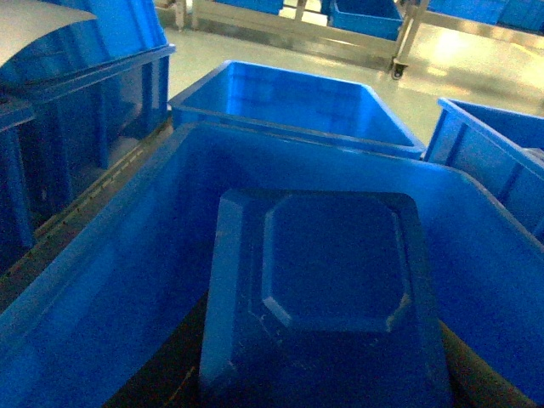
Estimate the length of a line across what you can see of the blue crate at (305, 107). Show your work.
Actual span ≈ 32.8 cm
Opposite edges: (182, 91), (397, 119)
Apparent span = √((397 − 182)² + (119 − 91)²) = 217 px
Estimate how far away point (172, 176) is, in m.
0.304
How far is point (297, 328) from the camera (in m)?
0.062
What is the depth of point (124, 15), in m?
0.553
